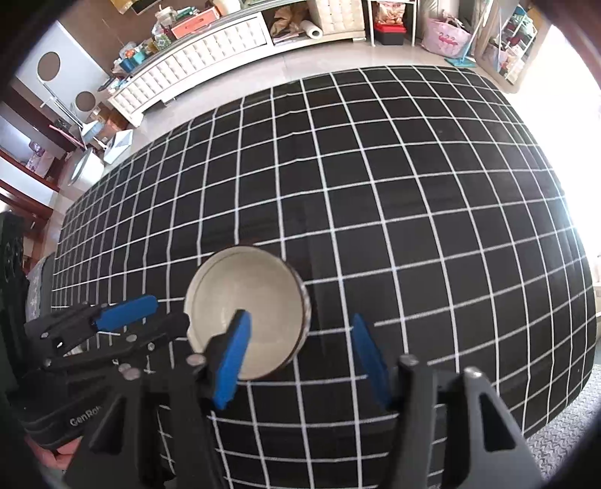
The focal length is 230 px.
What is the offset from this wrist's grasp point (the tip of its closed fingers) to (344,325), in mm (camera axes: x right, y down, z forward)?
(38, 27, 70)

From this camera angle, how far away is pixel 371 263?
208 millimetres

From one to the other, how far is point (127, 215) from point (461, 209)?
19.14 inches

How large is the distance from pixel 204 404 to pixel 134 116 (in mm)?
1966

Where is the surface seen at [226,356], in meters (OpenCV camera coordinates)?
(-0.030, 0.040, 0.083)

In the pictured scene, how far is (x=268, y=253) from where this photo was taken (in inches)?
6.82

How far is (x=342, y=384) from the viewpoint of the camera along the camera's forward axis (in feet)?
0.605

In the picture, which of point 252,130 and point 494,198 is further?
point 252,130

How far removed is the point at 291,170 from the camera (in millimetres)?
254

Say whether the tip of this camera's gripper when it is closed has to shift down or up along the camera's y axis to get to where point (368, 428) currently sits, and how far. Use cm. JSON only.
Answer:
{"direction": "down", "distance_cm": 12.8}

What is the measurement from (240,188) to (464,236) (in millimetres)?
259

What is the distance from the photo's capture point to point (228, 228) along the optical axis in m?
0.252

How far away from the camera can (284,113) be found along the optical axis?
0.285 metres

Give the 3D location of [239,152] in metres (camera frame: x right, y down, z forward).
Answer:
(-0.084, -0.139, 0.282)

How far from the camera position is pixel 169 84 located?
40.22 inches

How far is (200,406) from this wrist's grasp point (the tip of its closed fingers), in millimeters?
81

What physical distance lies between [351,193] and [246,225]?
0.118m

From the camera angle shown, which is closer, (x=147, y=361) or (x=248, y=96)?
(x=147, y=361)

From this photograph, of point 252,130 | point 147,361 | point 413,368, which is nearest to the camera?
point 413,368

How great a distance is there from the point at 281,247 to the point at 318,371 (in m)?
0.127

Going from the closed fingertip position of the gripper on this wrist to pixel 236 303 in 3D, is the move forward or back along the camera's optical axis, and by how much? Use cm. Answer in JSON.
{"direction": "forward", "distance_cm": 6.7}

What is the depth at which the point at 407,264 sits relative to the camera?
0.658 ft

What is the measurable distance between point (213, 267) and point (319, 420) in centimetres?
17.4

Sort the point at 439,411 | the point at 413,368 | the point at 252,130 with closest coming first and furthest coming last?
the point at 413,368, the point at 439,411, the point at 252,130

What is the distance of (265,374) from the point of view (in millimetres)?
147

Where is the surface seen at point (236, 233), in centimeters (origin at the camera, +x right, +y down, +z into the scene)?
(-7.2, -2.4, 24.8)
